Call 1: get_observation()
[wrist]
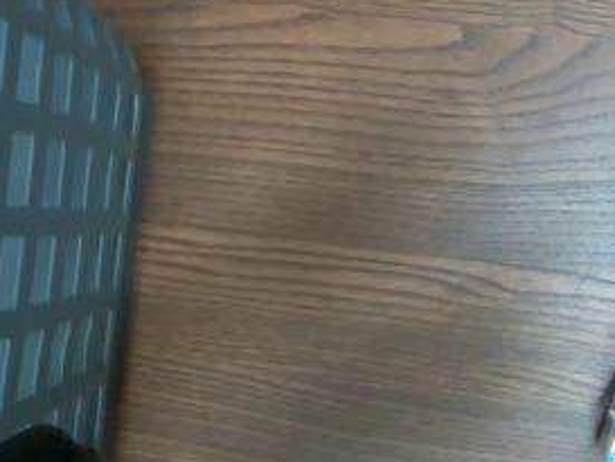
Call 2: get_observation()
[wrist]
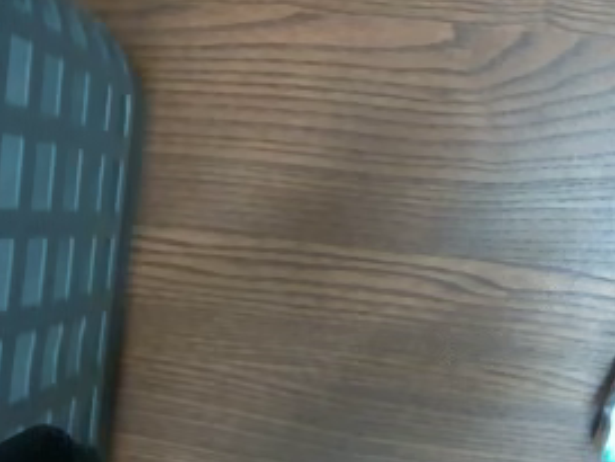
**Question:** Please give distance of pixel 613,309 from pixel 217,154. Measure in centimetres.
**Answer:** roughly 22.5 cm

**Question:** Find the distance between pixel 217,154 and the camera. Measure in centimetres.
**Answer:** roughly 40.7 cm

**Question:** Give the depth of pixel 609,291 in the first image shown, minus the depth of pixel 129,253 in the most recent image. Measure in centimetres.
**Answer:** -5.6 cm

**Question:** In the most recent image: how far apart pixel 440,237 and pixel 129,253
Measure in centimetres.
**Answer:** roughly 16.5 cm

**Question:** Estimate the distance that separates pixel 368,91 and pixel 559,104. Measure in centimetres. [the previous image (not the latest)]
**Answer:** roughly 10.1 cm

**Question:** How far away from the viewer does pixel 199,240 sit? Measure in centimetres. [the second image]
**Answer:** roughly 41.0 cm

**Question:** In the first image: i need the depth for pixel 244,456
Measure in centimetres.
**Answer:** roughly 40.3 cm

